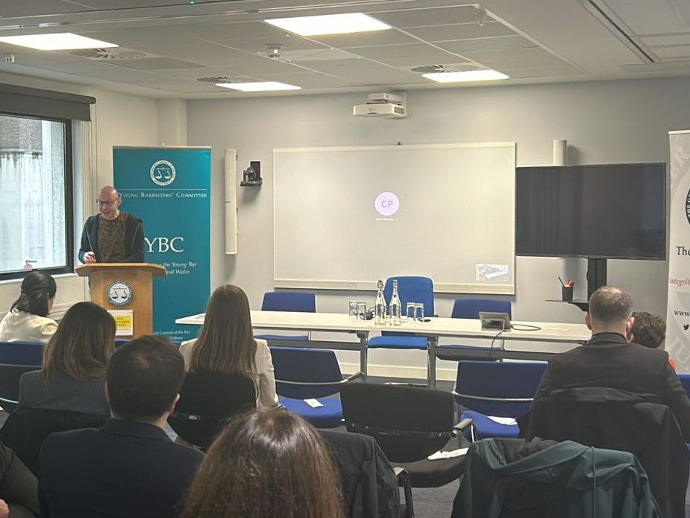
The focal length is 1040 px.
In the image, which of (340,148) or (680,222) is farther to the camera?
(340,148)

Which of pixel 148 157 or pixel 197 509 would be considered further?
pixel 148 157

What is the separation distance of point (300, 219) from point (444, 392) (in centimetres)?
595

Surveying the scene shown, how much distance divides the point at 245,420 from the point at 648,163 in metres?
7.78

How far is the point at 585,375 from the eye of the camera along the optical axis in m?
4.35

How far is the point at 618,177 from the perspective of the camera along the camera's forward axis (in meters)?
8.56

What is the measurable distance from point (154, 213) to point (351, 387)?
17.5 ft

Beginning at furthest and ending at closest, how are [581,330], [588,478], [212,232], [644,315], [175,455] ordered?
[212,232] → [581,330] → [644,315] → [588,478] → [175,455]

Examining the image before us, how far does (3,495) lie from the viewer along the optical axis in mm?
3213

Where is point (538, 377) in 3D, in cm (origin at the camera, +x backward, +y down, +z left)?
(-559, 63, -102)

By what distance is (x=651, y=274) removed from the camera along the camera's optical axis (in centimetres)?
937

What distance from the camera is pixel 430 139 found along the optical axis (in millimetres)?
10115

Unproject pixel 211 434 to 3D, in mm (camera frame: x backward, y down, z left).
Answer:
(-4498, 759, 582)

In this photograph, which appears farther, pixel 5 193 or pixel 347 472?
pixel 5 193

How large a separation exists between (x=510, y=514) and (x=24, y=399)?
6.19 feet

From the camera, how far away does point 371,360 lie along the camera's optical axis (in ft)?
34.1

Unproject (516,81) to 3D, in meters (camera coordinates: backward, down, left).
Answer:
(-9.57, -1.62, -1.56)

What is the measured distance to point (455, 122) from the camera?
10001 millimetres

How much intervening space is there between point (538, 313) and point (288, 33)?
14.0ft

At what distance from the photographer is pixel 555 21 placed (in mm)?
6261

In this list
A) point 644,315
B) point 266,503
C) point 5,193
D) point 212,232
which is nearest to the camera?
point 266,503

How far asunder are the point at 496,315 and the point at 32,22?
12.4 feet

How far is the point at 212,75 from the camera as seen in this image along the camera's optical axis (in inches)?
344
